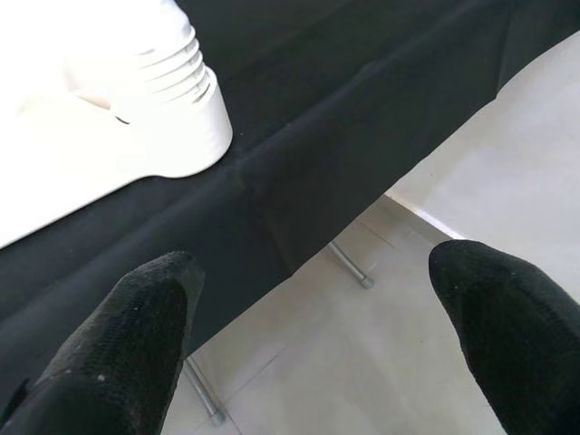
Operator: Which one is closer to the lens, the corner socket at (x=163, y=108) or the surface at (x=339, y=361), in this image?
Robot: The corner socket at (x=163, y=108).
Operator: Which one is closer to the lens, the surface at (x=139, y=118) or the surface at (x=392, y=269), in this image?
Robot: The surface at (x=139, y=118).
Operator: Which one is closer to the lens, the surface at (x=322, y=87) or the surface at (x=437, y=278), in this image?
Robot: The surface at (x=437, y=278).
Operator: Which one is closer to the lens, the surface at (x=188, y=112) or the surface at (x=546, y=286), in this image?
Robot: The surface at (x=546, y=286).
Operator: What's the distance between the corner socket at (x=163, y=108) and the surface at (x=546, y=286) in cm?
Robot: 18.4 centimetres.
